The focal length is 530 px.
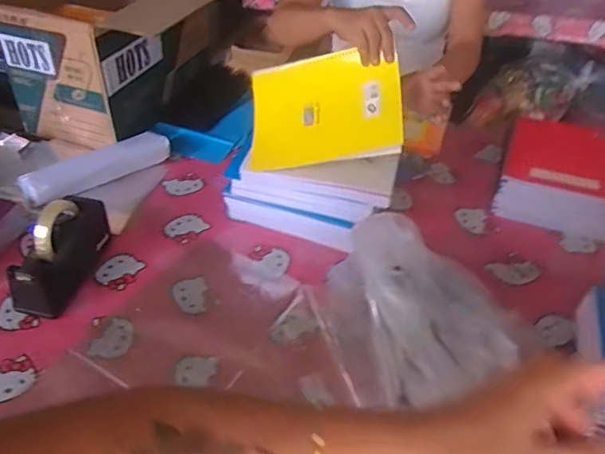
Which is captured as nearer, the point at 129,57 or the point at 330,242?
the point at 330,242

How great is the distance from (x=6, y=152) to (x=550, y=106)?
2.109m

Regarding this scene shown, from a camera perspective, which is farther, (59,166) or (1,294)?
(59,166)

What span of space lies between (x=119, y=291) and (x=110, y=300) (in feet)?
0.086

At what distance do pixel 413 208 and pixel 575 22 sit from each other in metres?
1.404

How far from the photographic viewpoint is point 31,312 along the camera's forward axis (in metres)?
0.808

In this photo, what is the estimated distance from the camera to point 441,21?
4.095 feet

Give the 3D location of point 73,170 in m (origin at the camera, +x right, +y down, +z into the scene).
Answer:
(-0.450, -0.111, 1.004)

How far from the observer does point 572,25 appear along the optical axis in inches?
80.55

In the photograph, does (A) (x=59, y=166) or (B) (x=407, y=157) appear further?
(B) (x=407, y=157)

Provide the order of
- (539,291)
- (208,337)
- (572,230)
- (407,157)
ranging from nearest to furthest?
(208,337) < (539,291) < (572,230) < (407,157)

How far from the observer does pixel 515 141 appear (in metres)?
1.145

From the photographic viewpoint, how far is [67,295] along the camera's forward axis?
84.7 centimetres

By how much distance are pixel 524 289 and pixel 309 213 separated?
377mm

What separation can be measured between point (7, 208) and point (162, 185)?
310 mm

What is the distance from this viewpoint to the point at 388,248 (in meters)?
0.733

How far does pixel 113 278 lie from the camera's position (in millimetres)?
893

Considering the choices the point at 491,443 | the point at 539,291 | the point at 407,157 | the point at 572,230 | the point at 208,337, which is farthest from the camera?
the point at 407,157

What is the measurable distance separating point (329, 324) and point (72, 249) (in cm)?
43.9

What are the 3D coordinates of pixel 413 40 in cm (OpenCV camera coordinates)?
(25.1, -42.5, 125.5)

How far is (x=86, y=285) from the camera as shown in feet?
2.843

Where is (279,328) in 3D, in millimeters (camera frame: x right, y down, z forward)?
(-37, 159, 833)

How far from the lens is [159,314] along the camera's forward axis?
837mm
